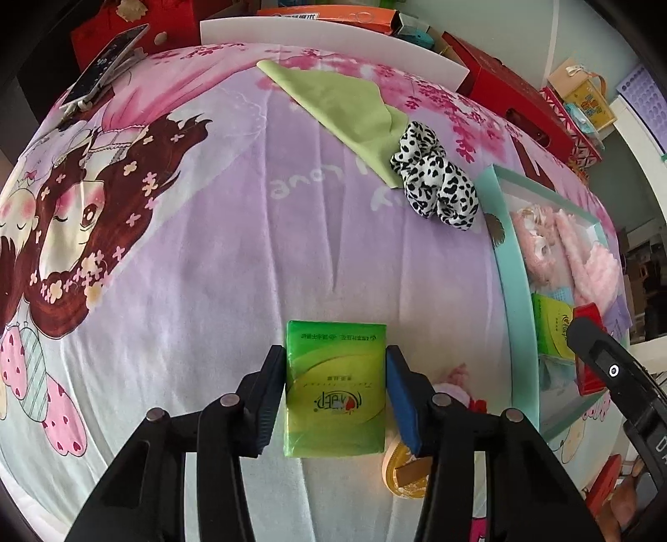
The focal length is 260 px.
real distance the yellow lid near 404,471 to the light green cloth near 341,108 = 268 mm
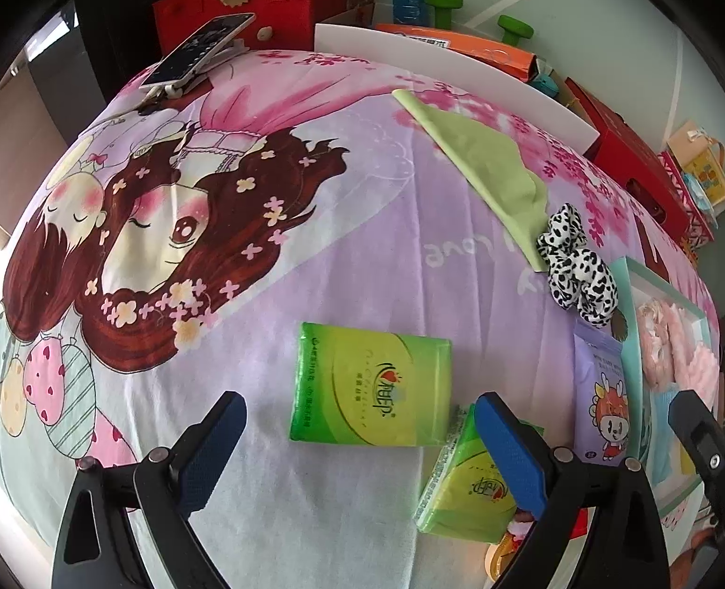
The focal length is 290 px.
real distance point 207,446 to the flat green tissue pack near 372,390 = 63 mm
